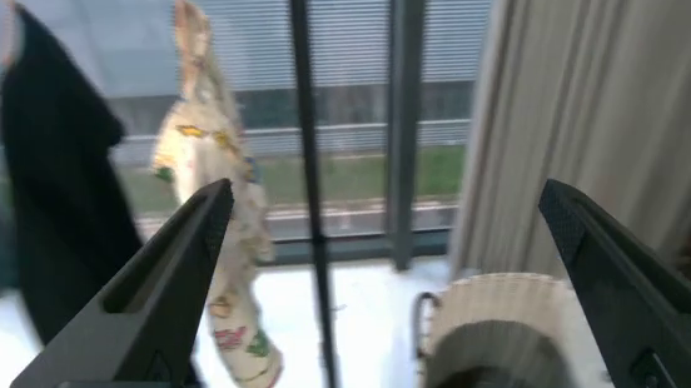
Q1. How far off is the point at column 533, row 188 from whoever took this picture?
A1. The camera is separated from the point at column 533, row 188 by 129.2 centimeters.

Q2. Please report the distance between the lens and the point at column 84, row 212.
A2. Along the camera's viewing axis, the point at column 84, row 212 is 55.8 centimeters out.

Q3. Give me the depth of the point at column 443, row 318.
A3. The camera sees the point at column 443, row 318 at a depth of 93.0 centimeters.

Q4. the point at column 227, row 59 further than 60 centimeters from cam
(yes/no)
A4. yes

